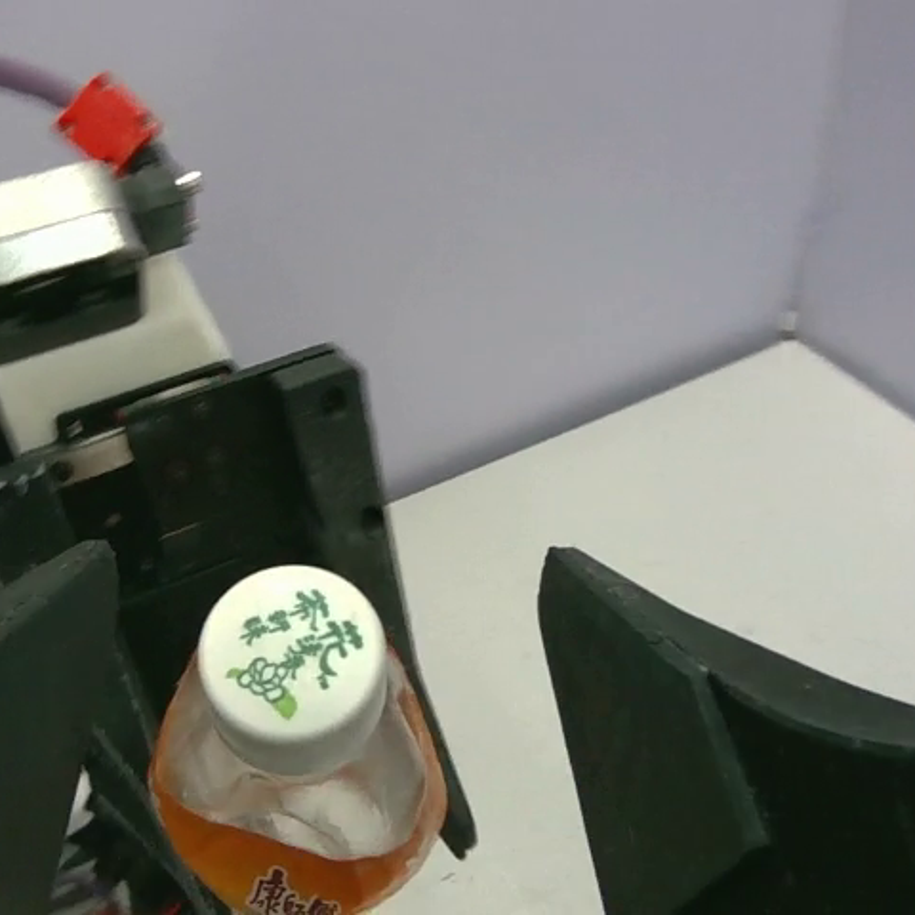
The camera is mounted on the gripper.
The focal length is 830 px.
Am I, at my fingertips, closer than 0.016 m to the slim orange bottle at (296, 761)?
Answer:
No.
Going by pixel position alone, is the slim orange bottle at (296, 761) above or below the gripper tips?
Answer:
Below.
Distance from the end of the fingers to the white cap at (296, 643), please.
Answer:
roughly 0.023 m
